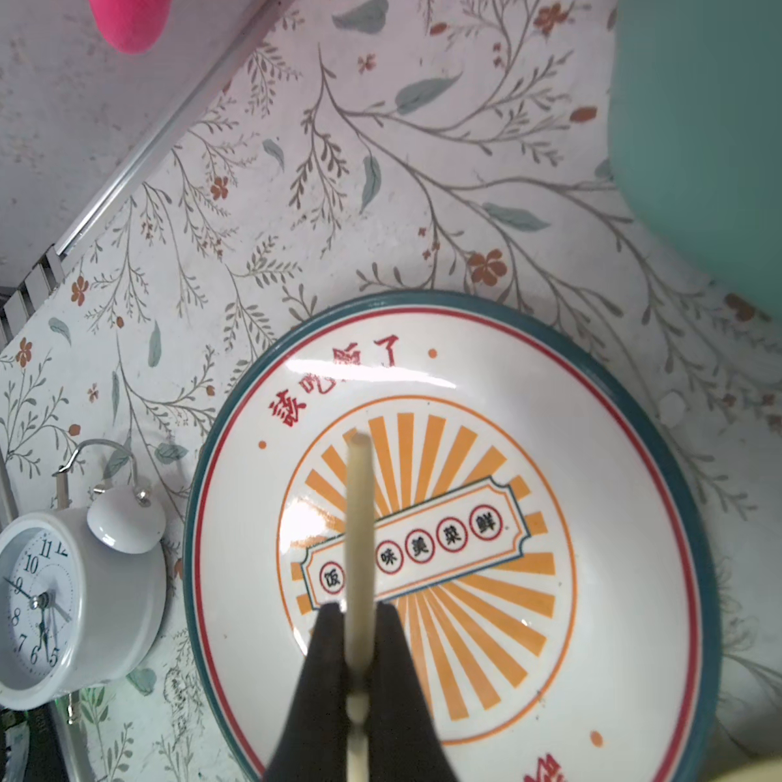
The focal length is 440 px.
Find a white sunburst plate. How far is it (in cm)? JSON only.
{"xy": [687, 542], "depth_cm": 13.2}
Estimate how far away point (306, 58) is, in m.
0.24
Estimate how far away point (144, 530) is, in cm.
21.4
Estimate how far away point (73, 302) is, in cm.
29.8
